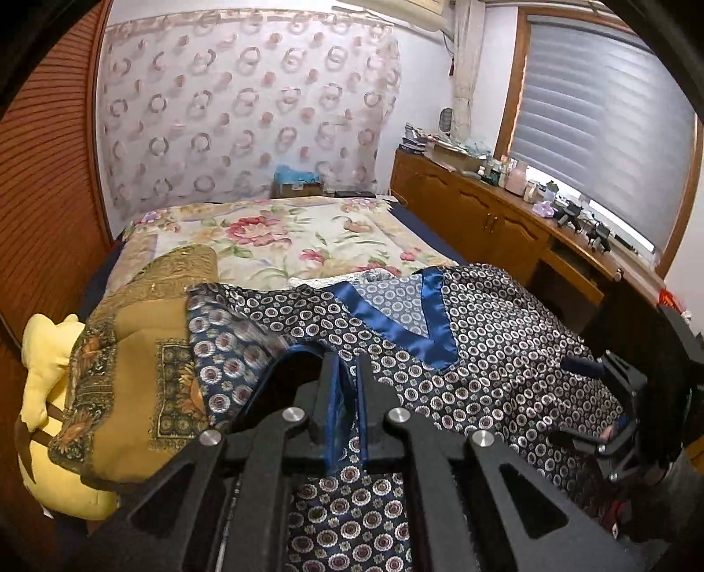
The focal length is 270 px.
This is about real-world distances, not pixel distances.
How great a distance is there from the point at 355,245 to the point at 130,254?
2.931ft

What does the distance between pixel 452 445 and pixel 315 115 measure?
2128 millimetres

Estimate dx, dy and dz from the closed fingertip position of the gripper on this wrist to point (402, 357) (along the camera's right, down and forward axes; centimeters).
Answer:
(6.2, 4.0, 17.1)

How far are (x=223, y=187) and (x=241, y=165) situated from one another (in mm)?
212

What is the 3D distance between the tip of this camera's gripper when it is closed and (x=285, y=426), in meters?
0.062

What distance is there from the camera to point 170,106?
1.178m

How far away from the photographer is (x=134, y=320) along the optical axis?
20.4 centimetres

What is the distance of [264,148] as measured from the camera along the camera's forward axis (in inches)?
66.80

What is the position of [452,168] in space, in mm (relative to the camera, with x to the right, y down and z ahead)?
(726, -865, 1652)

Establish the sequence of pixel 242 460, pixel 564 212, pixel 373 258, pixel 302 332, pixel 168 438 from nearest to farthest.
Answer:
1. pixel 242 460
2. pixel 168 438
3. pixel 302 332
4. pixel 373 258
5. pixel 564 212

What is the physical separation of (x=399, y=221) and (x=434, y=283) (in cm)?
100.4

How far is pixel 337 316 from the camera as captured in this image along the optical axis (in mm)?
339

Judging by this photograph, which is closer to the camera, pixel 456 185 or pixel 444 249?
pixel 444 249

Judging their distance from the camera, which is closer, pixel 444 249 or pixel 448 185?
pixel 444 249

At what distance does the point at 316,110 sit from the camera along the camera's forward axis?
1660 mm

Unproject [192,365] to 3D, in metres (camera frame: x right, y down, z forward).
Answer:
(-0.124, 0.058, 0.185)

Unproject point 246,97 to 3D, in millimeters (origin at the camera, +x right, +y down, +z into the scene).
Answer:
(-698, -1339, 1398)

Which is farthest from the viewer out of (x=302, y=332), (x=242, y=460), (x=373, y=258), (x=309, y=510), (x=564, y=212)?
(x=564, y=212)

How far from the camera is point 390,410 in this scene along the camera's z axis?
0.265ft

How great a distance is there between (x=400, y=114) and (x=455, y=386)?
2336mm

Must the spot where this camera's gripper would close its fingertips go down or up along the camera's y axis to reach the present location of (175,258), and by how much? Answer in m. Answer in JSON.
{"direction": "up", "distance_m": 0.079}

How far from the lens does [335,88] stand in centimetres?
158.2

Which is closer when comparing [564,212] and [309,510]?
[309,510]

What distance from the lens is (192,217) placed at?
3.559 ft

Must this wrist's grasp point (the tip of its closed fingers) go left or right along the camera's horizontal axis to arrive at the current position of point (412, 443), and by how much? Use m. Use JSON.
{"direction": "right", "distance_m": 0.018}

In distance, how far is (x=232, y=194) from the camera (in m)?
1.803

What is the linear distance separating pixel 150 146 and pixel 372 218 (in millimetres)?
1610
